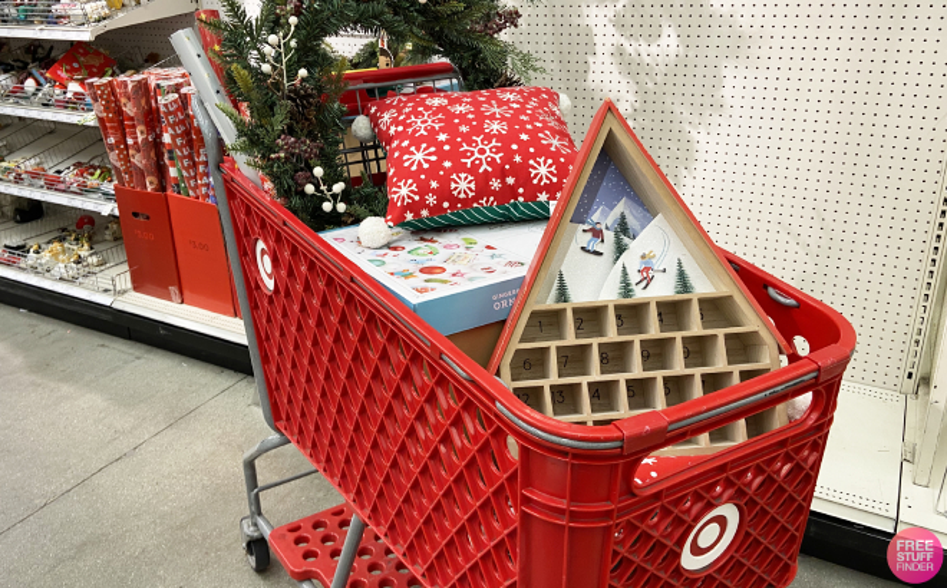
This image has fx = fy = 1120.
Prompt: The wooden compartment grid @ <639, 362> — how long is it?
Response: ~0.38 m

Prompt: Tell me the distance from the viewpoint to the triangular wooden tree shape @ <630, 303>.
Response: ~1.54 m

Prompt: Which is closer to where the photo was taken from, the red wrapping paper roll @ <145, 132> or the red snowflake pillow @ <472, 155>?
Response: The red snowflake pillow

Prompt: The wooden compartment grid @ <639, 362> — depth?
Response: ~1.54 m

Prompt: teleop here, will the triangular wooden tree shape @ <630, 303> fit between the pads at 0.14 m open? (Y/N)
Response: N

